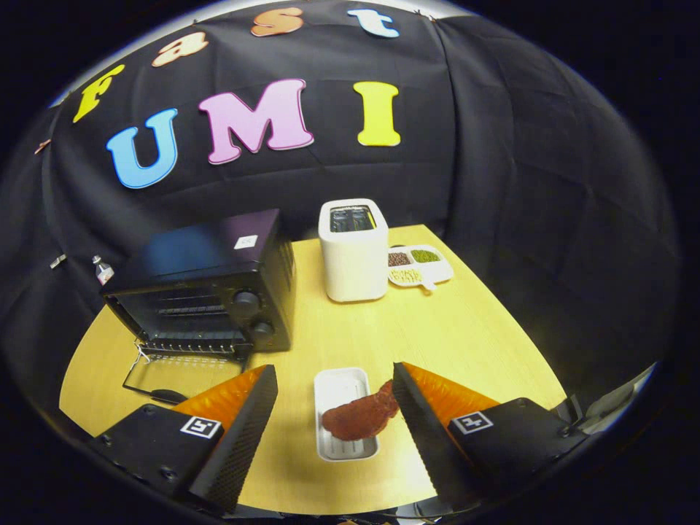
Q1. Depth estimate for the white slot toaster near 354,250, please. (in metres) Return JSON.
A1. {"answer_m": 0.411}

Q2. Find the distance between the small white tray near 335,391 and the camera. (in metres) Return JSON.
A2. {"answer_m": 0.287}

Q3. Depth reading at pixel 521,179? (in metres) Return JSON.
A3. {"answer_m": 0.688}

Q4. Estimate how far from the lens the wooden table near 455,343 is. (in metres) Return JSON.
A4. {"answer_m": 0.356}

